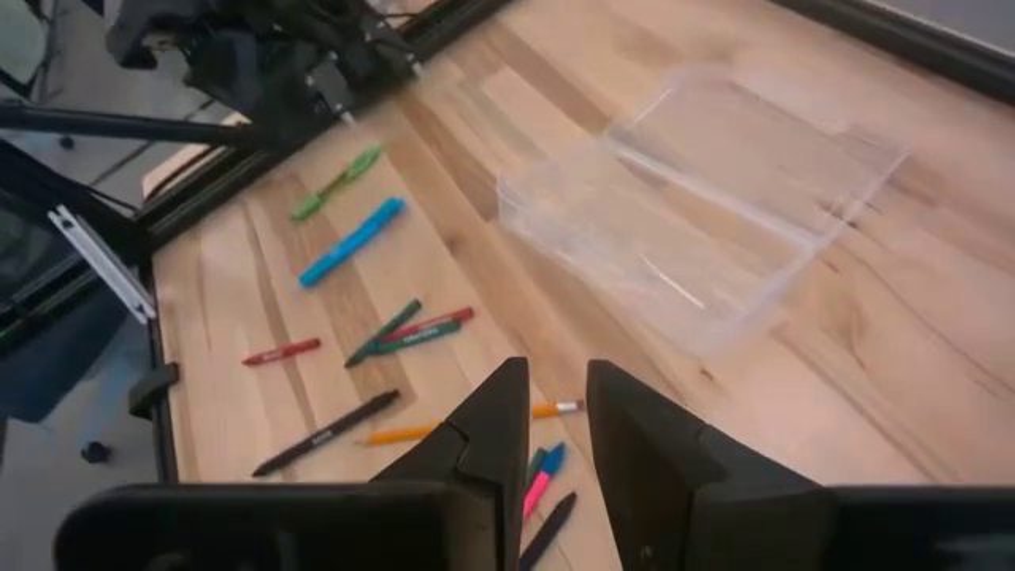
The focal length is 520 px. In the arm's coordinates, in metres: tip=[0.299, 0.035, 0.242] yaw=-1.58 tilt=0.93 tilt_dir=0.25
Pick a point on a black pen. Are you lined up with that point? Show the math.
Black pen: at (378, 403)
Where the gripper would land if lowered vertically: (659, 518)
Offset right in the picture ≈ -0.212 m
Offset up in the picture ≈ 0.093 m
Picture right, in the arm's axes = (cos(yaw), sin(yaw)) = (cos(-1.58), sin(-1.58)) = (-0.009, -1.000)
Picture up, in the arm's axes = (-sin(yaw), cos(yaw)) = (1.000, -0.009)
Move = offset right × picture right + offset up × picture up = -0.212 × (-0.009, -1.000) + 0.093 × (1.000, -0.009) = (0.095, 0.211) m
Target = tip + move = (0.299, 0.035) + (0.095, 0.211) = (0.394, 0.246) m
Distance to move = √(0.095² + 0.211²) = 0.231 m
Lined up (within 0.02 m)? 0.231 ≥ 0.02, so no
